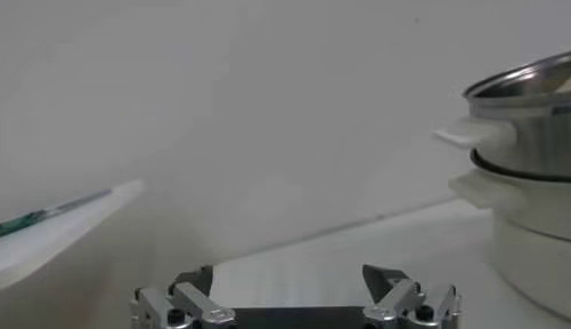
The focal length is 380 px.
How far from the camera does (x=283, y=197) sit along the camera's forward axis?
27.35 inches

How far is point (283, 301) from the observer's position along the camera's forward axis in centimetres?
52.3

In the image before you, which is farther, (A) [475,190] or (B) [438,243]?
(B) [438,243]

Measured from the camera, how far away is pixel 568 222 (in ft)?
1.033

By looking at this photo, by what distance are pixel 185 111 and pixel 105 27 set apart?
0.186 m

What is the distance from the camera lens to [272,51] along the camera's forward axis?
63.7cm

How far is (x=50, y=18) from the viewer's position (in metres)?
0.613

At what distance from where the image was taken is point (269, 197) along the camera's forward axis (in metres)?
0.694

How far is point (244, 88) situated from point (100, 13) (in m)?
0.265

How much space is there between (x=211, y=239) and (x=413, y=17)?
0.526m

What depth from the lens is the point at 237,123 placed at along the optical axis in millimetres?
661

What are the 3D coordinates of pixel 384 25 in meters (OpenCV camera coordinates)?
(0.162, -0.227, 0.635)

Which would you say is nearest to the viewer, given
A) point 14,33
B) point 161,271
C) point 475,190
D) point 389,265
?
point 475,190

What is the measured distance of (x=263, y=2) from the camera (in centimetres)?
62.1

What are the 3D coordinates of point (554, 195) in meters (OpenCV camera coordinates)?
(0.222, 0.026, 0.316)

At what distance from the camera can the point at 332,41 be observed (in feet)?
2.090

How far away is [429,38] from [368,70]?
0.360ft

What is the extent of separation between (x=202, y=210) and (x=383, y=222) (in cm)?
33.6

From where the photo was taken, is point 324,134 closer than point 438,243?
No

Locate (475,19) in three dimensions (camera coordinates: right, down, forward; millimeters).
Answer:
(311, -235, 637)

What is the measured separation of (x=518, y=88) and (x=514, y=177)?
0.164 metres

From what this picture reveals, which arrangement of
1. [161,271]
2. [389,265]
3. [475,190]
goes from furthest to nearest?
[161,271], [389,265], [475,190]
